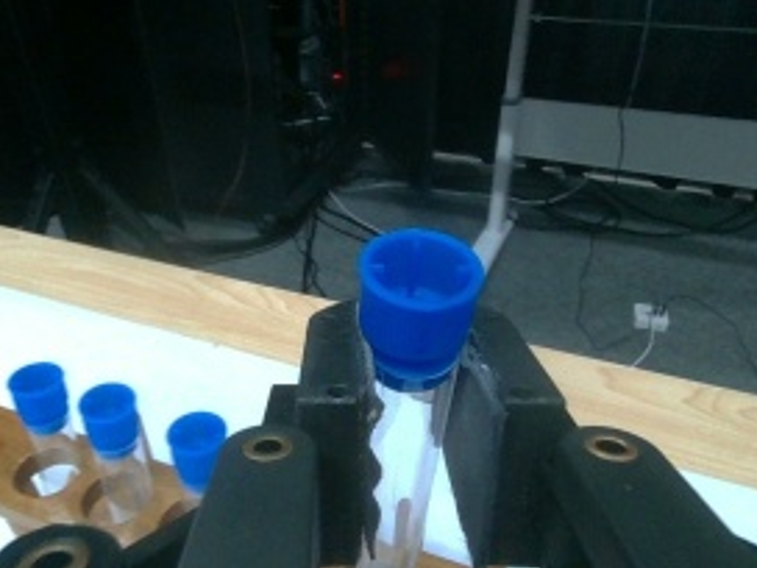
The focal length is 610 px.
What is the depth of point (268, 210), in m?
1.69
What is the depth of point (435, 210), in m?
1.90
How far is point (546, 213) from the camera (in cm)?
184.3
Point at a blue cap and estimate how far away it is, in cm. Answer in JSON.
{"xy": [421, 268], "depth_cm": 7.0}
